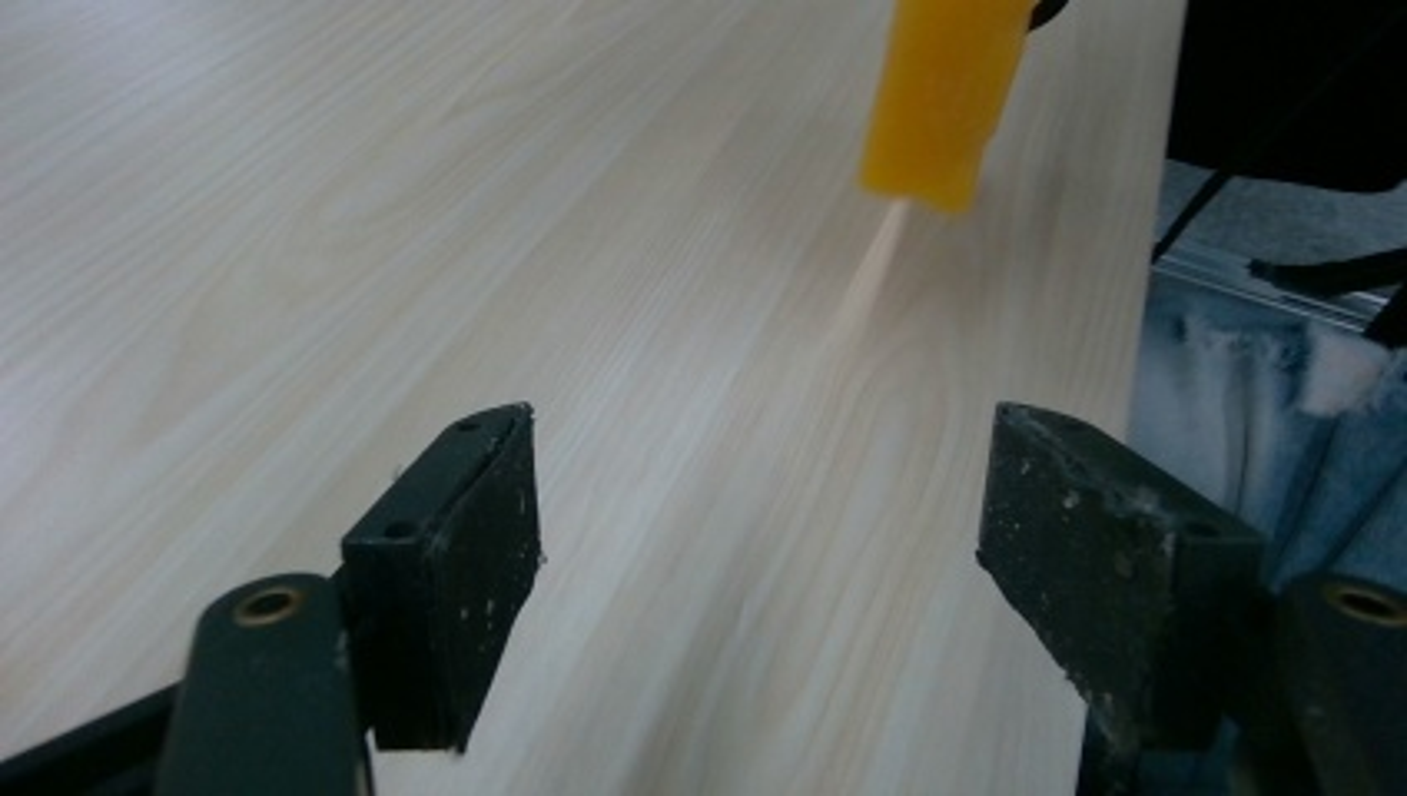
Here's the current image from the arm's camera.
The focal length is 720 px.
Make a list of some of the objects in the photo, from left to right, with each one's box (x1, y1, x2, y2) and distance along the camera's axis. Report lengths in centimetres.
- yellow plastic object: [859, 0, 1035, 212]; 16.4 cm
- blue denim jeans: [1128, 275, 1407, 590]; 25.7 cm

